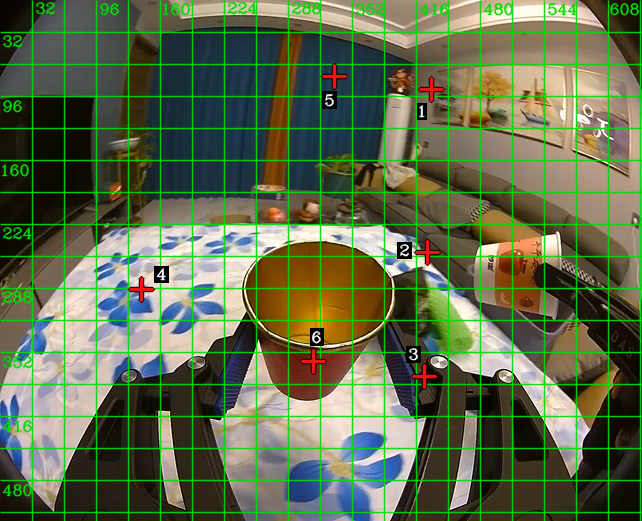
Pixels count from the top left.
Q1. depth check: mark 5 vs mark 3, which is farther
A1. mark 5

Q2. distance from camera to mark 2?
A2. 1559 millimetres

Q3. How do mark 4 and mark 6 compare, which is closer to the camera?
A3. mark 6

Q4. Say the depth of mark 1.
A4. 2514 millimetres

